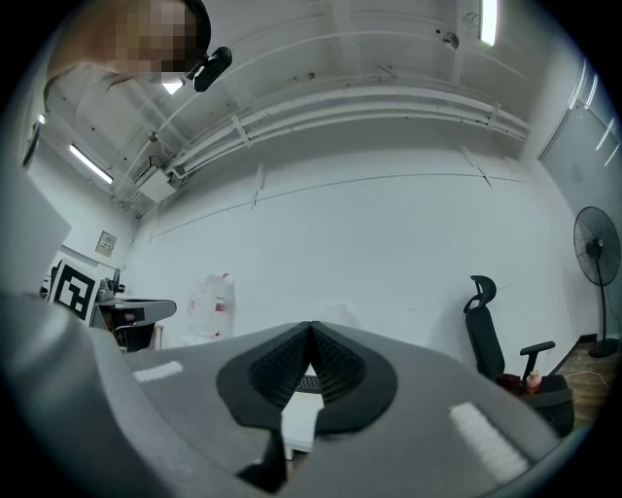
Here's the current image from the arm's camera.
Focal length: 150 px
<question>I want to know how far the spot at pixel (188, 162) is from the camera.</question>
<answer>154 cm</answer>
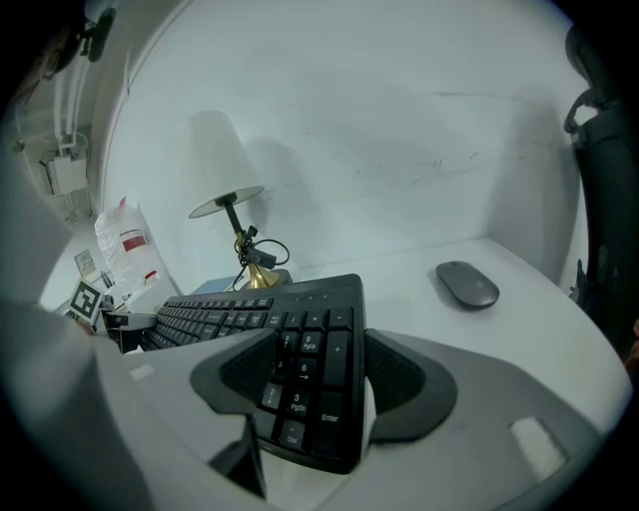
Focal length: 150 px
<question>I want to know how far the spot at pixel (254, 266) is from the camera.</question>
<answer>30 cm</answer>
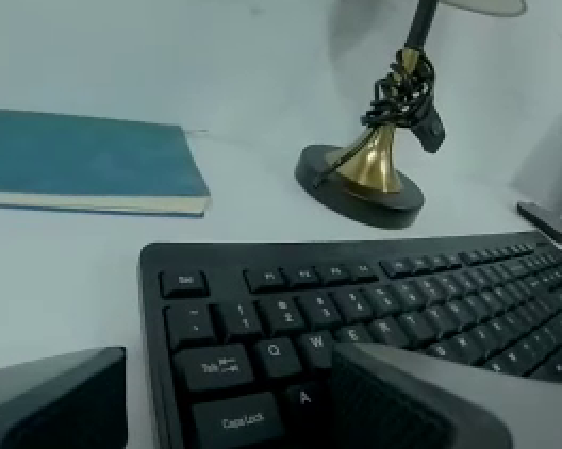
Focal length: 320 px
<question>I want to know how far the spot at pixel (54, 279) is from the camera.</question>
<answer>13 cm</answer>
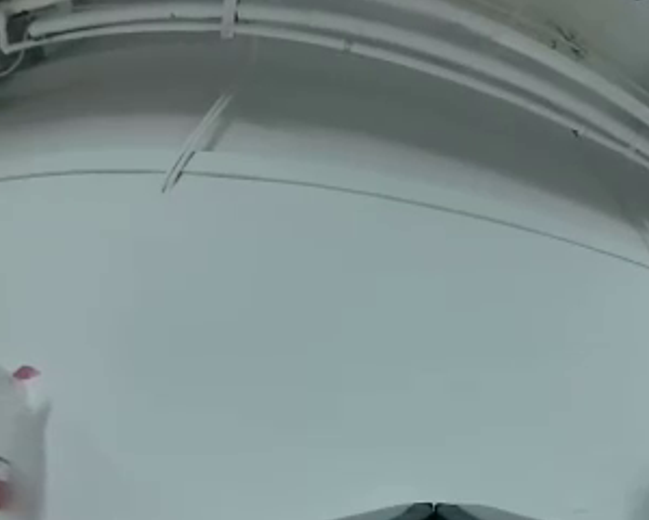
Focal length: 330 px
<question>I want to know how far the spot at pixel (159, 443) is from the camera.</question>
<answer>64 cm</answer>
